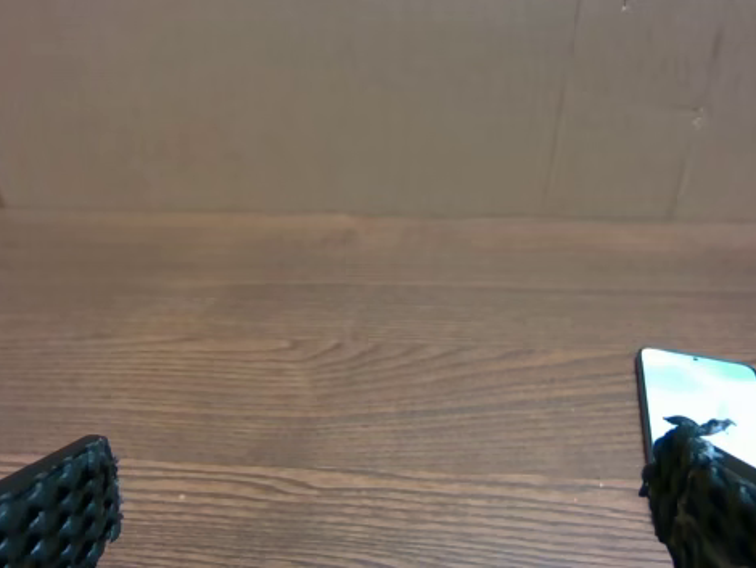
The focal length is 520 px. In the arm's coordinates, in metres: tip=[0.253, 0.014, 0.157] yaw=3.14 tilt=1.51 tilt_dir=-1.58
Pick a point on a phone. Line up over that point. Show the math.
Phone: pixel (702, 388)
Spot straight below the gripper: below the picture
Offset right in the picture ~ 0.224 m
Offset up in the picture ~ 0.198 m
Picture right, in the arm's axes = (cos(yaw), sin(yaw)) = (cos(3.14), sin(3.14)) = (-1.000, 0.002)
Picture up, in the arm's axes = (-sin(yaw), cos(yaw)) = (-0.002, -1.000)
Move = offset right * picture right + offset up * picture up = 0.224 * (-1.000, 0.002) + 0.198 * (-0.002, -1.000) = (-0.224, -0.198) m
Target = tip + move = (0.253, 0.014) + (-0.224, -0.198) = (0.029, -0.184) m
Length of the move = sqrt((-0.224)**2 + (-0.198)**2) = 0.299 m
Already lined up (within 0.02 m)? 0.299 >= 0.02, so no
